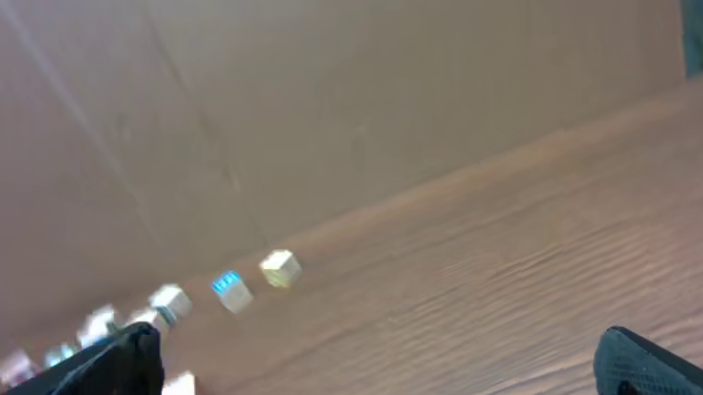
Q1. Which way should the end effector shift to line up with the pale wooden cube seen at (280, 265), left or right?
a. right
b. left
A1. b.

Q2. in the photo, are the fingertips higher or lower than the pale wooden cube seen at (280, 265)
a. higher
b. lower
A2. b.

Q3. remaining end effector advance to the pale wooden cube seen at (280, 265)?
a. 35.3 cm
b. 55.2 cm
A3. a.

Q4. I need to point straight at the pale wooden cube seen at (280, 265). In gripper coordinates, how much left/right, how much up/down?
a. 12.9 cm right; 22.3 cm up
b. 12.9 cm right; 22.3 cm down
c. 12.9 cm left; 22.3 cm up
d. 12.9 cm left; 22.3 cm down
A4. d.

